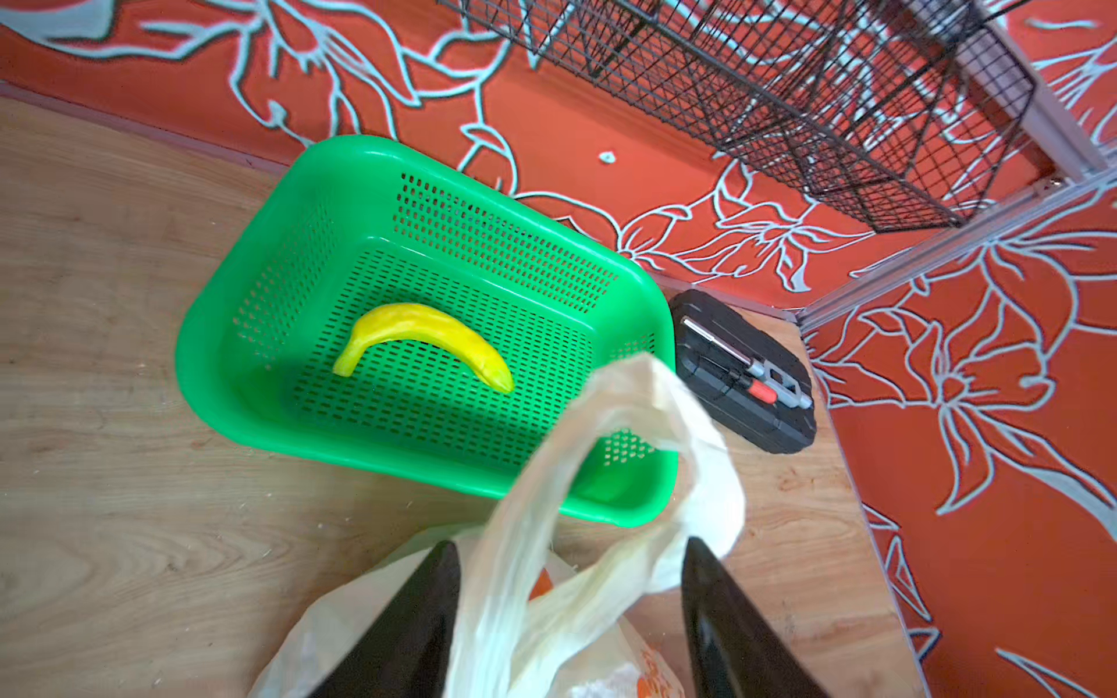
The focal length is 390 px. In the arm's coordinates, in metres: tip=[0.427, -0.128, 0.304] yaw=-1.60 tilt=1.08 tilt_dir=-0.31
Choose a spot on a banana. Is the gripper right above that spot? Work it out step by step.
Banana: at (401, 321)
Going straight down, the gripper lands at: (399, 585)
Error right in the image ≈ -0.043 m
Error up in the image ≈ 0.195 m
Image right, in the arm's axes = (cos(yaw), sin(yaw)) = (cos(-1.60), sin(-1.60)) = (-0.029, -1.000)
Image up, in the arm's axes = (-sin(yaw), cos(yaw)) = (1.000, -0.029)
Move = error right × image right + error up × image up = -0.043 × (-0.029, -1.000) + 0.195 × (1.000, -0.029) = (0.196, 0.037) m
Target = tip + move = (0.427, -0.128) + (0.196, 0.037) = (0.623, -0.091) m
Length of the move = √(0.196² + 0.037²) = 0.199 m
Lined up (within 0.02 m)? 0.199 ≥ 0.02, so no
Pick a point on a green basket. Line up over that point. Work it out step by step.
Green basket: at (374, 228)
Going straight down, the gripper lands at: (399, 585)
Error right in the image ≈ -0.089 m
Error up in the image ≈ 0.296 m
Image right, in the arm's axes = (cos(yaw), sin(yaw)) = (cos(-1.60), sin(-1.60)) = (-0.029, -1.000)
Image up, in the arm's axes = (-sin(yaw), cos(yaw)) = (1.000, -0.029)
Move = error right × image right + error up × image up = -0.089 × (-0.029, -1.000) + 0.296 × (1.000, -0.029) = (0.299, 0.080) m
Target = tip + move = (0.427, -0.128) + (0.299, 0.080) = (0.726, -0.048) m
Length of the move = √(0.299² + 0.080²) = 0.310 m
Lined up before moving (within 0.02 m)? 0.310 ≥ 0.02, so no
